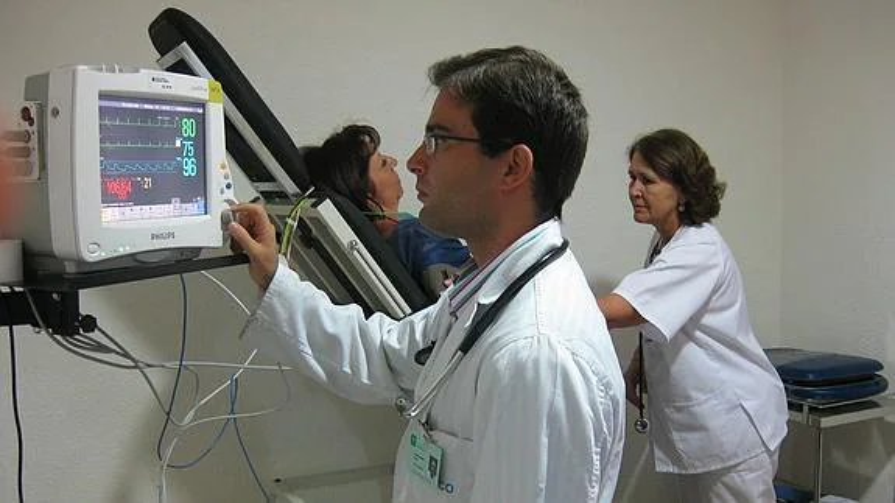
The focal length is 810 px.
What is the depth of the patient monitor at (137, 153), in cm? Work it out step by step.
Endpoints: (17, 163), (228, 163)
Actual span ≈ 28.2 cm
Apparent span = 228 − 17 = 211 px
Depth = focal length × actual span / apparent span = 810 × 28.2 / 211 = 108.3 cm
